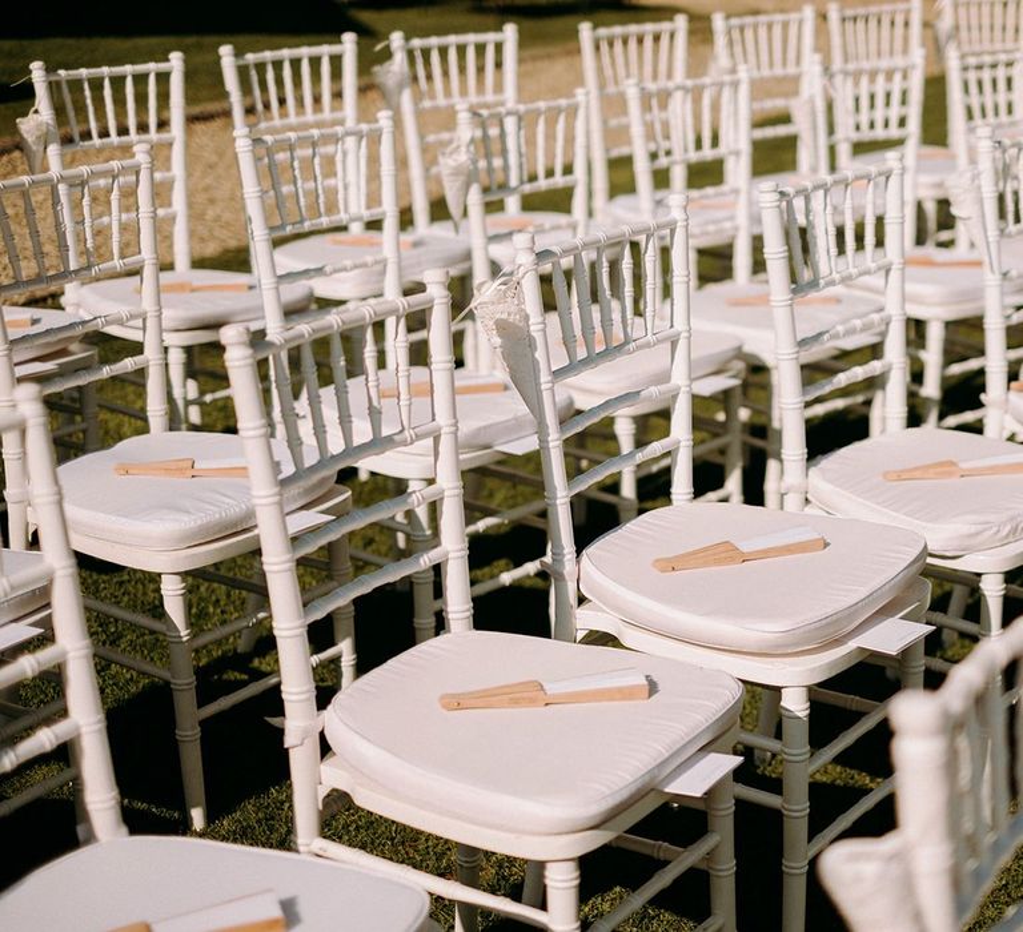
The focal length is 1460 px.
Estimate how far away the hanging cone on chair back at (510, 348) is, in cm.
238.5
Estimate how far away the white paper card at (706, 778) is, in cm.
190.6
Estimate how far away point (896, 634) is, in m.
2.311
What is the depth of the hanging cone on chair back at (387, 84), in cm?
494.9
